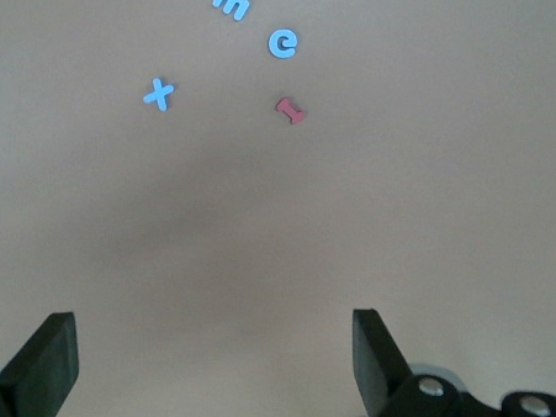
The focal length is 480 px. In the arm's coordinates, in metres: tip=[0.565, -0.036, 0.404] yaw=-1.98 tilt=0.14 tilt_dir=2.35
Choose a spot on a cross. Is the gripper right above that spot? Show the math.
Cross: pixel (160, 93)
Going straight down, the gripper lands at: (251, 112)
Error right in the image ~ -0.103 m
Error up in the image ~ 0.025 m
Image right, in the arm's axes = (cos(yaw), sin(yaw)) = (cos(-1.98), sin(-1.98)) = (-0.398, -0.917)
Image up, in the arm's axes = (-sin(yaw), cos(yaw)) = (0.917, -0.398)
Move = error right * image right + error up * image up = -0.103 * (-0.398, -0.917) + 0.025 * (0.917, -0.398) = (0.064, 0.085) m
New position = tip + move = (0.565, -0.036) + (0.064, 0.085) = (0.629, 0.049) m
Length of the move = sqrt(0.064**2 + 0.085**2) = 0.106 m
Lined up (within 0.02 m)? 0.106 >= 0.02, so no
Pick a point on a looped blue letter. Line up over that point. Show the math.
Looped blue letter: pixel (284, 41)
Going straight down, the gripper lands at: (251, 112)
Error right in the image ~ 0.038 m
Error up in the image ~ 0.081 m
Image right, in the arm's axes = (cos(yaw), sin(yaw)) = (cos(-1.98), sin(-1.98)) = (-0.398, -0.917)
Image up, in the arm's axes = (-sin(yaw), cos(yaw)) = (0.917, -0.398)
Move = error right * image right + error up * image up = 0.038 * (-0.398, -0.917) + 0.081 * (0.917, -0.398) = (0.059, -0.067) m
New position = tip + move = (0.565, -0.036) + (0.059, -0.067) = (0.624, -0.103) m
Length of the move = sqrt(0.059**2 + (-0.067)**2) = 0.089 m
Lined up before the move (within 0.02 m)? 0.089 >= 0.02, so no
